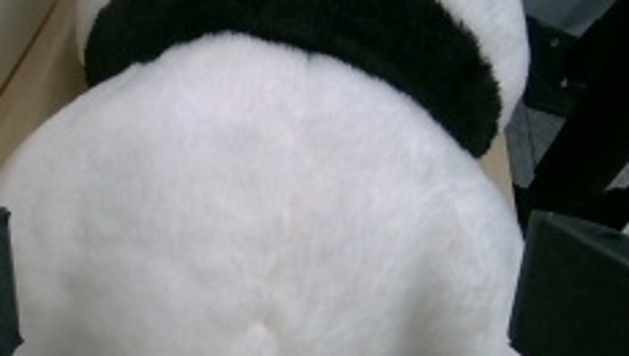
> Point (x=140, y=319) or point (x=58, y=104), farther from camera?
Probably point (x=58, y=104).
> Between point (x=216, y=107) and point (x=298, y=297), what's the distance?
About 44 mm, straight-line.
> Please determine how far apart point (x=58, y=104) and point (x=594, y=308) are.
My estimate is 216 mm.
